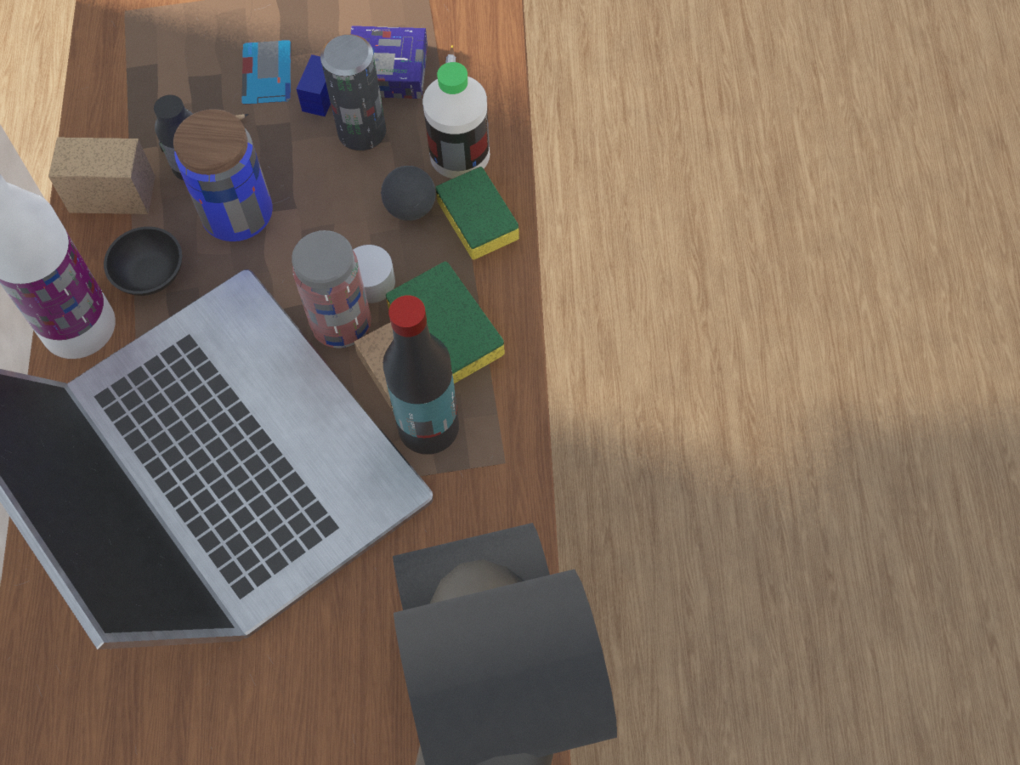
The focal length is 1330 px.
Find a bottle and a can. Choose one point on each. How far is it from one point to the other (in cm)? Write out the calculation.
Bottle: at (456, 121), depth ≈ 134.2 cm
Can: at (354, 92), depth ≈ 135.2 cm
Offset across the image ≈ 11.0 cm
Depth offset = 135.2 − 134.2 = 1.0 cm
Total distance = √(offset across the image² + depth offset²) = √(11.0² + 1.0²) = 11.0 cm
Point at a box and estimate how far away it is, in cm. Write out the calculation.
Pixel: (102, 175)
Edges: (48, 174), (155, 176)
Size in pixels = √((155 − 48)² + (176 − 174)²) = 107 px
Actual size ≈ 10.9 cm
Distance = focal length × actual size / size in pixels = 1330 × 10.9 / 107 = 135.5 cm
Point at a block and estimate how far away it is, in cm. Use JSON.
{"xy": [314, 88], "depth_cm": 143.6}
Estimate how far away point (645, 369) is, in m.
2.25
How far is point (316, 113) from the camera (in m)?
1.47
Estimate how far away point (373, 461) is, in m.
1.27
